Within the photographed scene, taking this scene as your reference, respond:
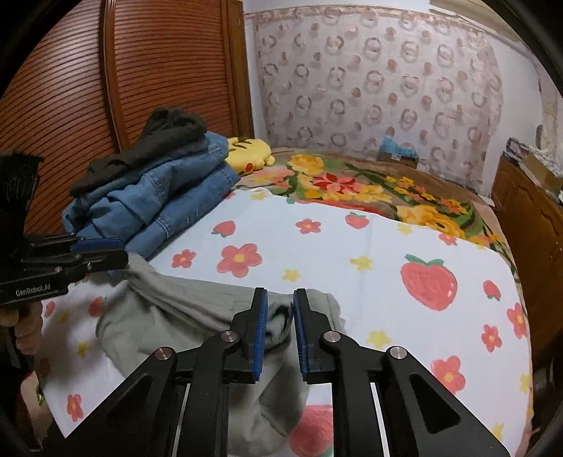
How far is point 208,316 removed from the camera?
0.162m

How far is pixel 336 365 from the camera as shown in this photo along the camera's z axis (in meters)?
0.067

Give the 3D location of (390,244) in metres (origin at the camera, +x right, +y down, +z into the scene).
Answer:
(0.146, 0.004, 0.271)

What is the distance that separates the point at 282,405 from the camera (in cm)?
12.6

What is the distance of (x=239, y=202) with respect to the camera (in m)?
0.368

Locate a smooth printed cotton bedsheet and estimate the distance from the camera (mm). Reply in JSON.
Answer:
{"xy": [369, 253], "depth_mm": 261}

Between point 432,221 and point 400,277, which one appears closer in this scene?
point 400,277

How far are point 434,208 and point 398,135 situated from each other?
1024mm

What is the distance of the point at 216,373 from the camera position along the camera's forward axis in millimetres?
60

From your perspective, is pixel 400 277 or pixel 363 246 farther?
pixel 363 246

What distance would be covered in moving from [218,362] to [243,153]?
107.3 centimetres

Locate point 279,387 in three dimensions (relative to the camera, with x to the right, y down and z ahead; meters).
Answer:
(0.000, 0.102, 0.131)

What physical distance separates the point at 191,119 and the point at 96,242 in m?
0.218

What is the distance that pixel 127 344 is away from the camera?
15.6cm

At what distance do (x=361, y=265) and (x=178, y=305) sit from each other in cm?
19.7

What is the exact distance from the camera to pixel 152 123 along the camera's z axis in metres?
0.285

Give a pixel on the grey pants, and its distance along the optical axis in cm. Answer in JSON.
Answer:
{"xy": [183, 309], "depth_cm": 16.2}

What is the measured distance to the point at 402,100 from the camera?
130.5 cm

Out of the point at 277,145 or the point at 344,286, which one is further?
the point at 277,145
